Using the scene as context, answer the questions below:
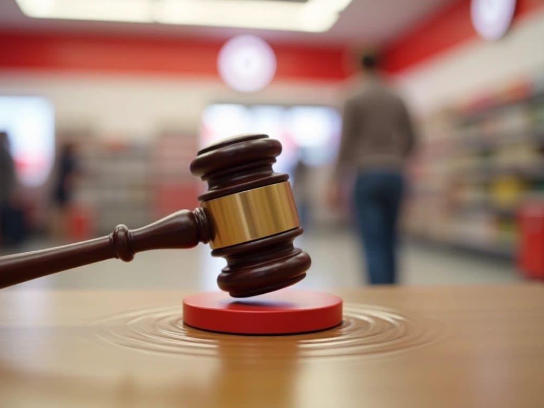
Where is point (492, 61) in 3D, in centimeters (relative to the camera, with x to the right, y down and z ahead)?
(284, -184, 725)

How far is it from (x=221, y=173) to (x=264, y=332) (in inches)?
7.6

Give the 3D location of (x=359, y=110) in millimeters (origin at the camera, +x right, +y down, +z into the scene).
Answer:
(522, -562, 3327)

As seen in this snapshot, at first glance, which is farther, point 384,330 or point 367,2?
point 367,2

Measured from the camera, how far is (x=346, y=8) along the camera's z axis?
324 inches

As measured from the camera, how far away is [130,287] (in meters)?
4.46

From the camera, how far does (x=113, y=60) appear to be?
32.0ft

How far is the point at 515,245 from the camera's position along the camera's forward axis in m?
6.10

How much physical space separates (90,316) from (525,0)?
7.09 metres

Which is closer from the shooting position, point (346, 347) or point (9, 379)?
point (9, 379)

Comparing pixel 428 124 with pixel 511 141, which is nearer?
pixel 511 141

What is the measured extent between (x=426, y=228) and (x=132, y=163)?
5196 mm

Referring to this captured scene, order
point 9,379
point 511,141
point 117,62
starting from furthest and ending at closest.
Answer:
point 117,62, point 511,141, point 9,379

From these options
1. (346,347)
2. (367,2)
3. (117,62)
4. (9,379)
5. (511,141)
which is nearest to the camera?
(9,379)

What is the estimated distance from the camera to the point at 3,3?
26.1ft

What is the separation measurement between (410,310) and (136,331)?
0.36 metres

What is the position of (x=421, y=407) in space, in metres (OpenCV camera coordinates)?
(0.10, 0.13, 0.36)

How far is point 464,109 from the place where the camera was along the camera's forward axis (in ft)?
23.9

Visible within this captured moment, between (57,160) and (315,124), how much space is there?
4949 millimetres

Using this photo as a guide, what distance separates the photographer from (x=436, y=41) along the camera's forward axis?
877cm

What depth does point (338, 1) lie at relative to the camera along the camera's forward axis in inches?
219

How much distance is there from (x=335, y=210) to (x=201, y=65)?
12.6ft

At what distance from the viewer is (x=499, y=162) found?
255 inches
